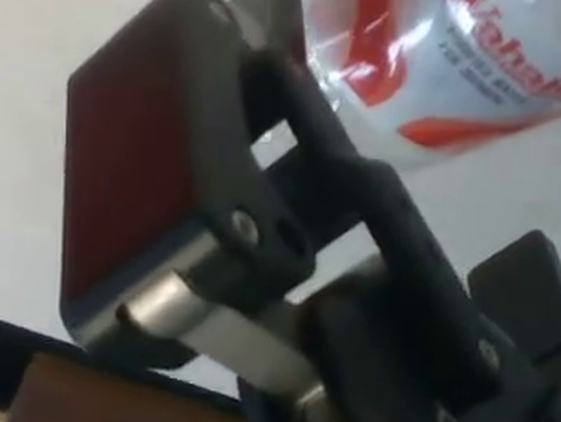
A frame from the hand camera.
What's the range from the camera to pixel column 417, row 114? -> 23.2 cm.
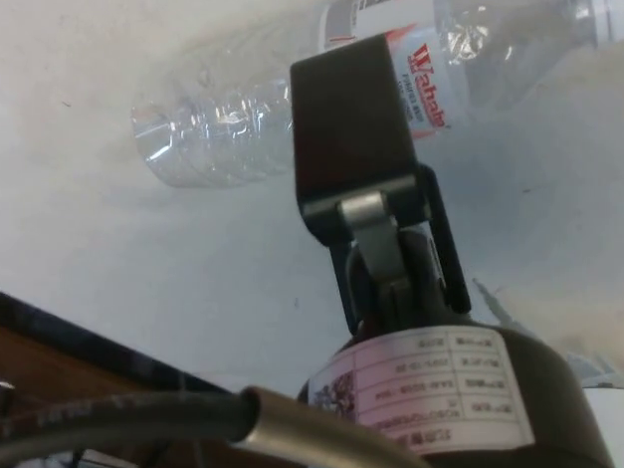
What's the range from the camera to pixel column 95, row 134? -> 38.0 cm.
